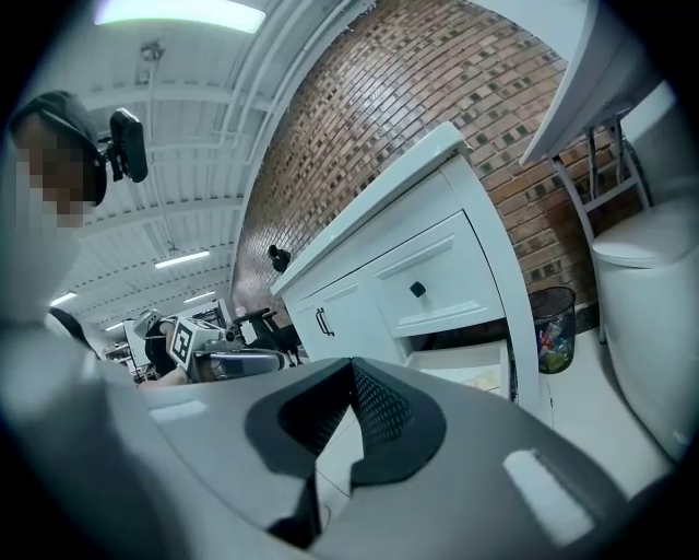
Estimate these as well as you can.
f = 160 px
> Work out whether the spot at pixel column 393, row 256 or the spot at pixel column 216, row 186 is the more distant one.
I think the spot at pixel column 216, row 186.
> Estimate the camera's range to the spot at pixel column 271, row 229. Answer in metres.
About 1.86 m from the camera.
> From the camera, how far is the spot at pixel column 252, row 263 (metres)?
Roughly 2.76 m from the viewpoint.
